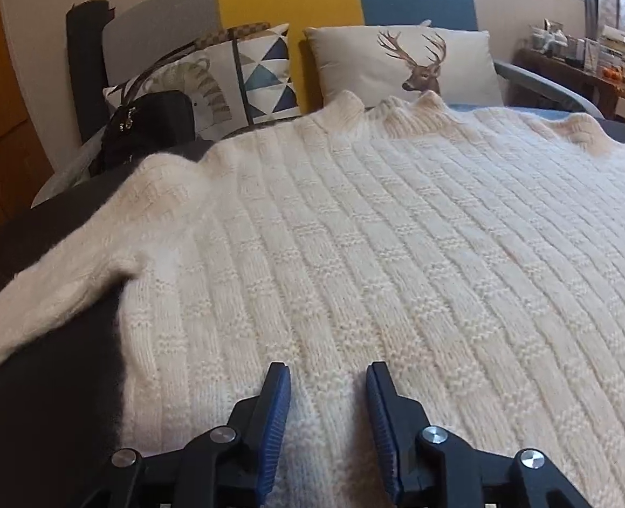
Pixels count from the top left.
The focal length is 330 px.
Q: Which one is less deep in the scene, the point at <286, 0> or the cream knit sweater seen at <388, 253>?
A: The cream knit sweater seen at <388, 253>
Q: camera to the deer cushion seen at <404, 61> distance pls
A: 67.9 cm
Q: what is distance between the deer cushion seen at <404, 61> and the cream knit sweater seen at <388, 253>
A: 70.9 cm
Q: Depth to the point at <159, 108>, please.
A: 60.0 cm
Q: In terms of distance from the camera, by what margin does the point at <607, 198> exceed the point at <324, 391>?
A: 8.0 cm
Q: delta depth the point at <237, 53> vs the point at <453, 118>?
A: 35.6 cm
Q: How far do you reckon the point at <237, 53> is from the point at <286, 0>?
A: 23.4 cm
